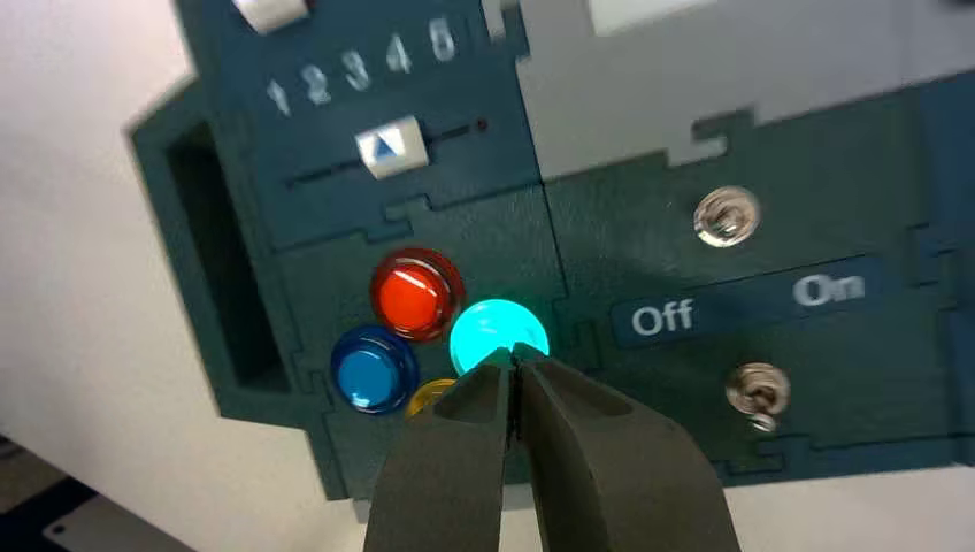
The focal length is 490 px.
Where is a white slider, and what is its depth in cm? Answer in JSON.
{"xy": [390, 145], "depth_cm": 14.5}
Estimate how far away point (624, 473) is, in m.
0.071
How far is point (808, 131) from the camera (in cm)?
13.5
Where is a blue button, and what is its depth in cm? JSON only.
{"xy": [373, 369], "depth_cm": 16.6}
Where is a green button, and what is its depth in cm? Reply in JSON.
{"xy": [496, 335], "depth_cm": 15.6}
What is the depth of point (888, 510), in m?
0.190
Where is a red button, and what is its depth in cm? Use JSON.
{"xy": [415, 292], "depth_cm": 15.8}
